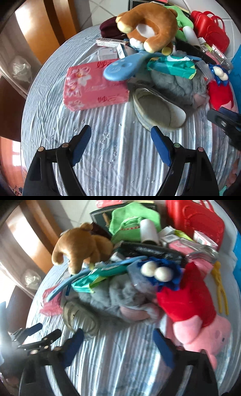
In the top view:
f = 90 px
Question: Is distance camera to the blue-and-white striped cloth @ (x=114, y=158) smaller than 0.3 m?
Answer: yep

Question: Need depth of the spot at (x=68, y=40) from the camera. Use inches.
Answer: roughly 12.5 in

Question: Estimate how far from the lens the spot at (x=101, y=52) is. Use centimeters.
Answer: roughly 21.9 cm

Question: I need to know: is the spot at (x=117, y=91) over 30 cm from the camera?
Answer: nope

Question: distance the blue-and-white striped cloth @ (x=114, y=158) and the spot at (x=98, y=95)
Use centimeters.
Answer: roughly 11.6 cm

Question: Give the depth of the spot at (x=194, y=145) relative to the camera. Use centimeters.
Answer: roughly 14.5 cm

